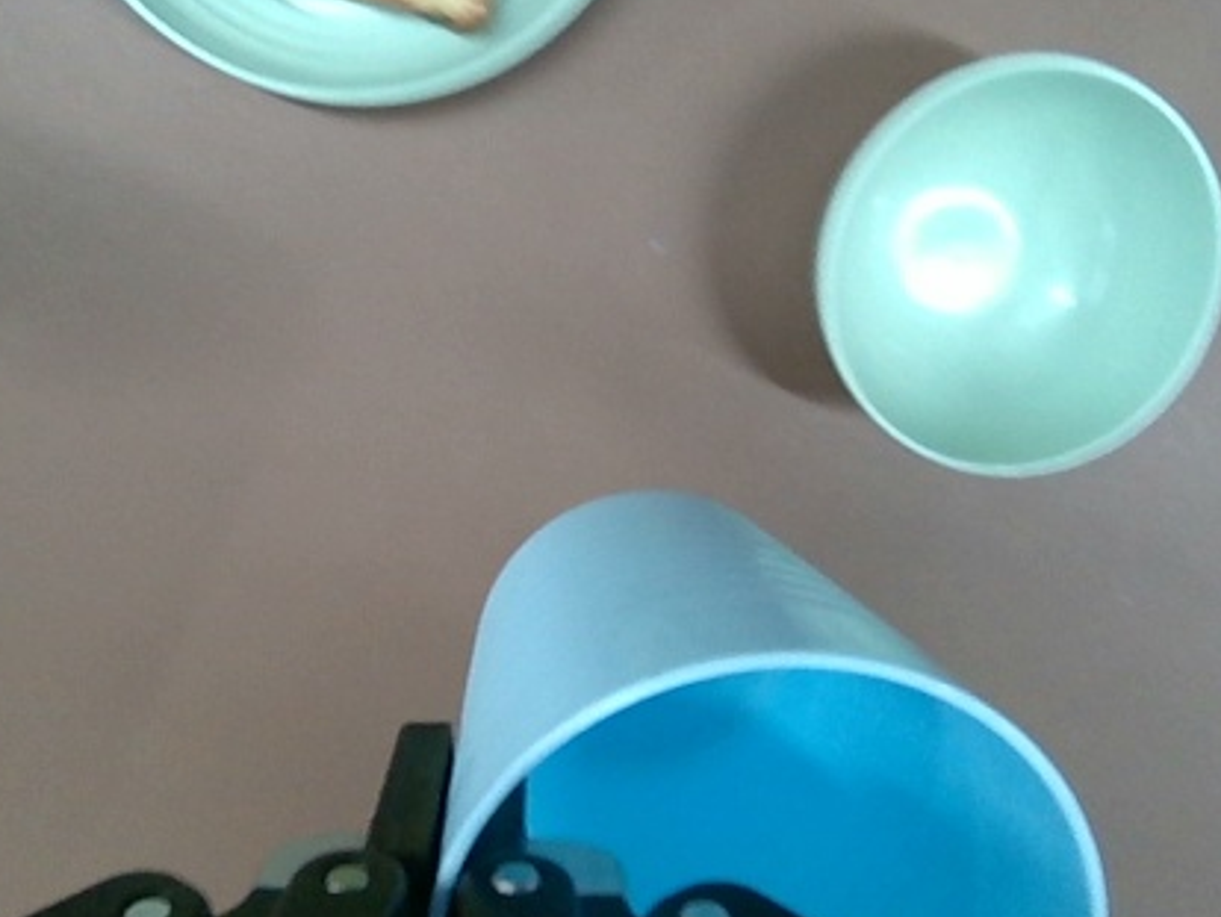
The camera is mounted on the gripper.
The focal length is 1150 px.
the green bowl @ 1024,243 to the brighter blue cup @ 709,715 straight line (centimetres):
27.2
the green bowl observed depth (centimetres):
40.8
camera range to the brighter blue cup @ 709,715 (centimetres):
20.7
the green bowl width, estimated (centimetres):
13.3
